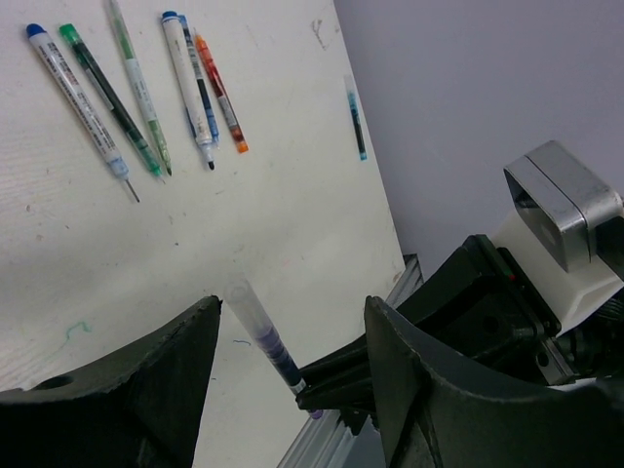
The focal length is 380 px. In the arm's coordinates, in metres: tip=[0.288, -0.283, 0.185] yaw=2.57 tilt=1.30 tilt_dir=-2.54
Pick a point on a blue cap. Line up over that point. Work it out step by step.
Blue cap: at (33, 29)
Where the gripper would land: (83, 312)
Offset right in the image ≈ -0.060 m
Offset up in the image ≈ 0.171 m
Image right, in the arm's axes = (cos(yaw), sin(yaw)) = (cos(2.57), sin(2.57)) = (-0.841, 0.541)
Image up, in the arm's axes = (-sin(yaw), cos(yaw)) = (-0.541, -0.841)
Move = offset right * image right + offset up * image up = -0.060 * (-0.841, 0.541) + 0.171 * (-0.541, -0.841) = (-0.042, -0.176) m
Goal = tip + move = (0.288, -0.283) + (-0.042, -0.176) = (0.246, -0.459) m
Distance to move = sqrt((-0.042)^2 + (-0.176)^2) = 0.181 m
Lined up already (within 0.02 m)? 0.181 >= 0.02, so no
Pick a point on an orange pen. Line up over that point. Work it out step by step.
Orange pen: at (200, 44)
Where the gripper would land: (83, 312)
Offset right in the image ≈ 0.063 m
Offset up in the image ≈ 0.251 m
Image right, in the arm's axes = (cos(yaw), sin(yaw)) = (cos(2.57), sin(2.57)) = (-0.841, 0.541)
Image up, in the arm's axes = (-sin(yaw), cos(yaw)) = (-0.541, -0.841)
Move = offset right * image right + offset up * image up = 0.063 * (-0.841, 0.541) + 0.251 * (-0.541, -0.841) = (-0.189, -0.177) m
Goal = tip + move = (0.288, -0.283) + (-0.189, -0.177) = (0.099, -0.460) m
Distance to move = sqrt((-0.189)^2 + (-0.177)^2) = 0.259 m
Lined up already (within 0.02 m)? 0.259 >= 0.02, so no
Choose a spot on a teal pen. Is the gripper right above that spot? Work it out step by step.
Teal pen: at (139, 88)
Where the gripper would land: (83, 312)
Offset right in the image ≈ 0.012 m
Offset up in the image ≈ 0.173 m
Image right, in the arm's axes = (cos(yaw), sin(yaw)) = (cos(2.57), sin(2.57)) = (-0.841, 0.541)
Image up, in the arm's axes = (-sin(yaw), cos(yaw)) = (-0.541, -0.841)
Move = offset right * image right + offset up * image up = 0.012 * (-0.841, 0.541) + 0.173 * (-0.541, -0.841) = (-0.104, -0.139) m
Goal = tip + move = (0.288, -0.283) + (-0.104, -0.139) = (0.184, -0.422) m
Distance to move = sqrt((-0.104)^2 + (-0.139)^2) = 0.174 m
Lined up (within 0.02 m)? 0.174 >= 0.02, so no
